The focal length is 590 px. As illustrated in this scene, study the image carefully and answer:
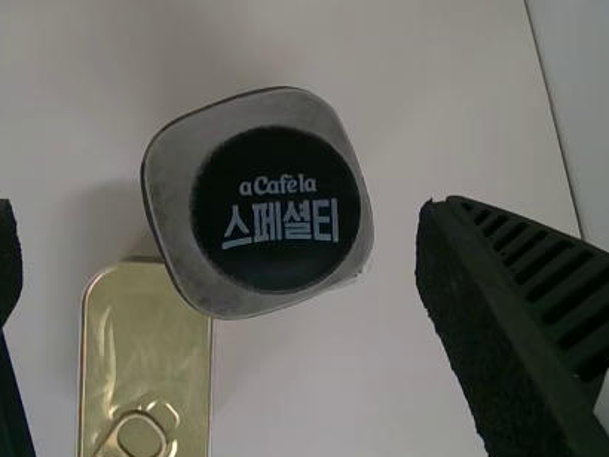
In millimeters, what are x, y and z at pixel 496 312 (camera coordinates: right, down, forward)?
(26, 11, 83)

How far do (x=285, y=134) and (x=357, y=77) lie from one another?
0.588 feet

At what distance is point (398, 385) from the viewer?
0.313 metres

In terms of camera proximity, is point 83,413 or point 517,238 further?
point 83,413

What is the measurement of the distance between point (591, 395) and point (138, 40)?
263 millimetres

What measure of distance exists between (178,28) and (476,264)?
0.765 ft

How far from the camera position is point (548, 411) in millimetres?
69

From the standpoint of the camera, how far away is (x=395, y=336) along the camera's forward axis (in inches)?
12.24

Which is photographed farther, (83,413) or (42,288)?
(42,288)

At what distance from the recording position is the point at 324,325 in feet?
0.999

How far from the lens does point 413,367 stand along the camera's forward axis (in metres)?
0.314

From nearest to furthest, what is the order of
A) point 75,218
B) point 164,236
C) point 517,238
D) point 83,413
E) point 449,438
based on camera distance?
point 517,238 < point 164,236 < point 83,413 < point 75,218 < point 449,438

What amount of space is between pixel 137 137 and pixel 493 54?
19.1 centimetres

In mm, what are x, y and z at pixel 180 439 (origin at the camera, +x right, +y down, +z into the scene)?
(-53, 89, 251)

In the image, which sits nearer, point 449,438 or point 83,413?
point 83,413

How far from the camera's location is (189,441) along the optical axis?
25.1cm

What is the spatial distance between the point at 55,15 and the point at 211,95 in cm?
8.6

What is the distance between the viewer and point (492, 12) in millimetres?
307

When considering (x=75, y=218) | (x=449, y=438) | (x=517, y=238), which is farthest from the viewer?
(x=449, y=438)

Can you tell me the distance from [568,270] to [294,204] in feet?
0.194

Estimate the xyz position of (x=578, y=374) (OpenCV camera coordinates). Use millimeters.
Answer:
(33, 17, 74)

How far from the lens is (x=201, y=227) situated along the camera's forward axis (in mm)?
129

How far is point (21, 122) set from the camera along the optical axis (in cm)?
27.3
